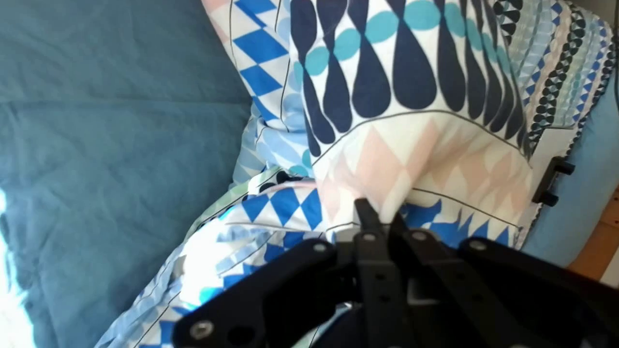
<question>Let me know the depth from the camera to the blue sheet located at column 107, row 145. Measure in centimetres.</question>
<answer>29.3 cm</answer>
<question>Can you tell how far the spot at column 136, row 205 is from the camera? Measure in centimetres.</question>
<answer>32.8 cm</answer>
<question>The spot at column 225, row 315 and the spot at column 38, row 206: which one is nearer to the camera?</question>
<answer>the spot at column 225, row 315</answer>
